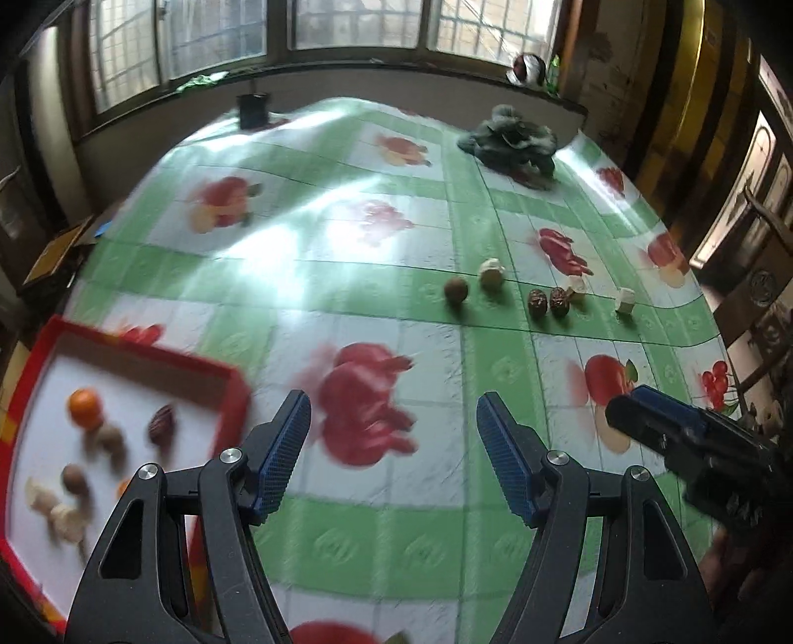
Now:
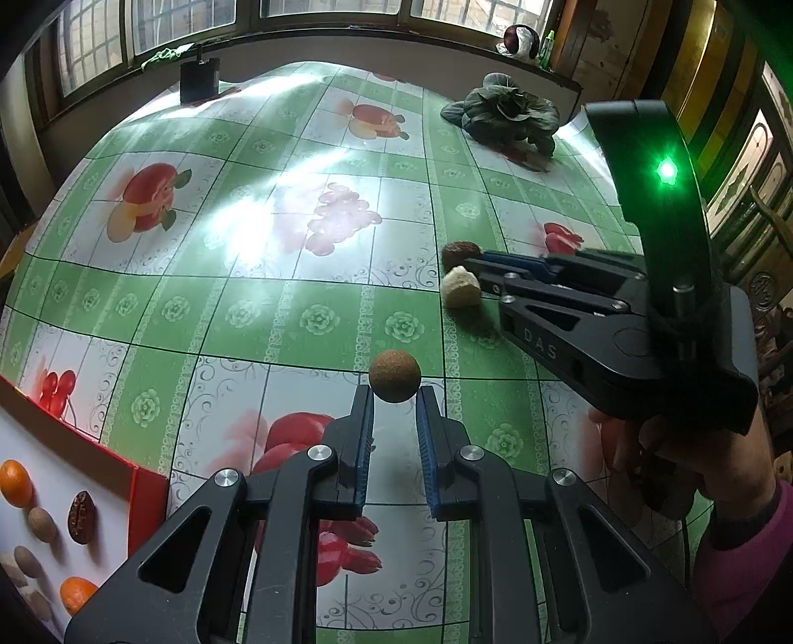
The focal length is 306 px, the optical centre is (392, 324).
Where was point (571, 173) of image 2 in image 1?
[568, 189]
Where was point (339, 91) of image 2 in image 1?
[373, 126]
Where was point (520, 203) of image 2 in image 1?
[520, 214]
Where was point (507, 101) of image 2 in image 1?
[511, 131]
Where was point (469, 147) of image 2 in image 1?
[480, 171]
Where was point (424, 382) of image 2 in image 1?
[447, 327]
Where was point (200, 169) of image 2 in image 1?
[268, 183]
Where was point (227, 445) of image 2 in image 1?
[305, 364]
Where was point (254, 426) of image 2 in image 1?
[326, 351]
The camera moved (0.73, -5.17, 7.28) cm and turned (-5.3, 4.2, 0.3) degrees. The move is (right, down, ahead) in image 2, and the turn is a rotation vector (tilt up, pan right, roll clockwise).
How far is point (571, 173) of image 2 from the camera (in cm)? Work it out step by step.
Match in image 1: (568, 189)
Lens distortion: too large to triangulate
Depth by eye ≈ 36.7 cm
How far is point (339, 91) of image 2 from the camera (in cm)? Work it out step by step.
Match in image 1: (373, 126)
Lens distortion: too large to triangulate
Depth by eye ≈ 33.0 cm
